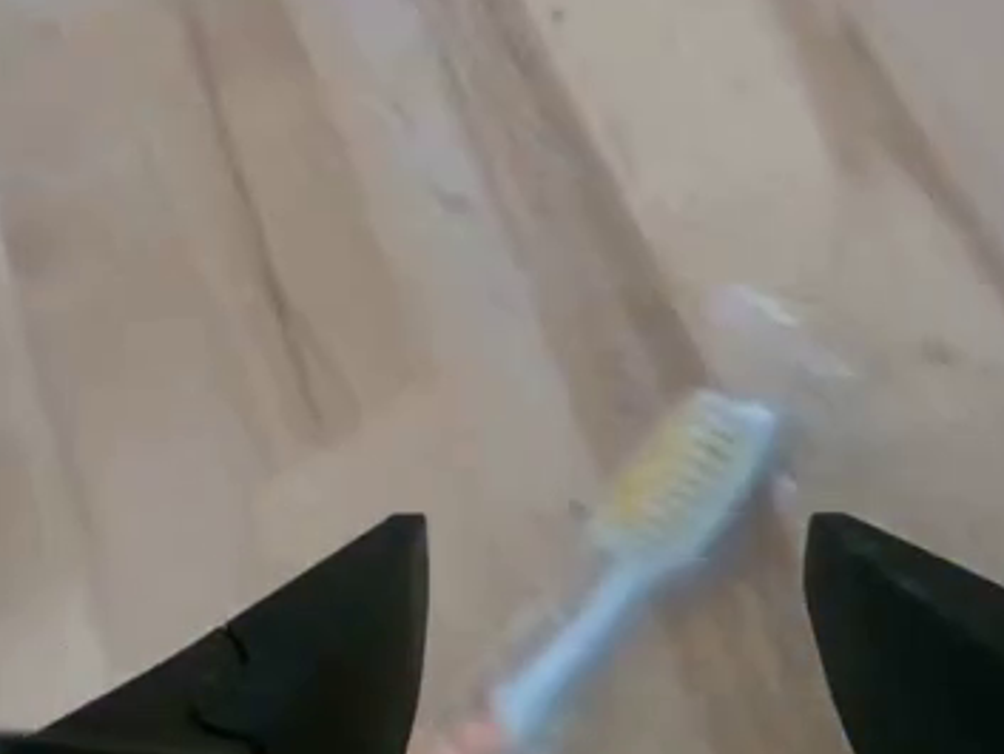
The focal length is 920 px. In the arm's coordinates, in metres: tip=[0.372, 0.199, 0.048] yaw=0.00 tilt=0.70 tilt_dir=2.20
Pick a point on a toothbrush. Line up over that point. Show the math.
Toothbrush: pixel (678, 496)
Spot straight below the gripper: (715, 552)
Error right in the image: about -0.006 m
Error up in the image: about 0.009 m
Image right, in the arm's axes = (cos(yaw), sin(yaw)) = (cos(0.00), sin(0.00)) = (1.000, 0.000)
Image up, in the arm's axes = (-sin(yaw), cos(yaw)) = (0.000, 1.000)
Move = error right * image right + error up * image up = -0.006 * (1.000, 0.000) + 0.009 * (0.000, 1.000) = (-0.006, 0.009) m
Goal = tip + move = (0.372, 0.199) + (-0.006, 0.009) = (0.366, 0.208) m
Length of the move = sqrt((-0.006)^2 + 0.009^2) = 0.011 m
Lined up before moving (within 0.02 m)? 0.011 < 0.02, so yes
